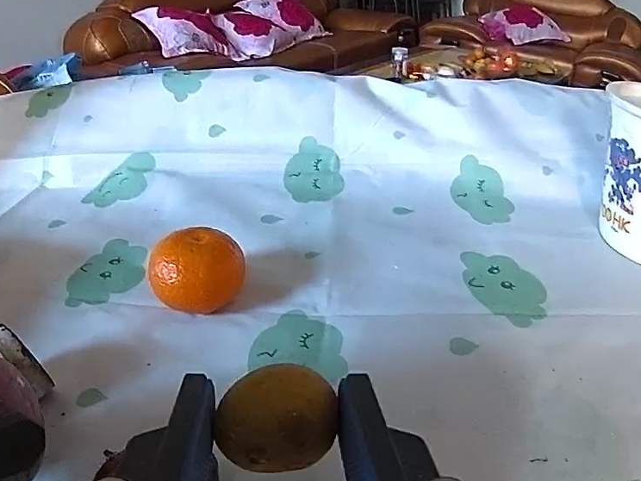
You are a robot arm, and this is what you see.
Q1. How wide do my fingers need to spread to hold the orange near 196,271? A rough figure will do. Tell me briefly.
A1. Roughly 2 inches.

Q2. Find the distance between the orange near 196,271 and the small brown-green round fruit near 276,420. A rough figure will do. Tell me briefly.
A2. About 6 inches apart.

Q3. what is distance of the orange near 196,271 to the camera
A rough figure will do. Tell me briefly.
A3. 10 inches or so.

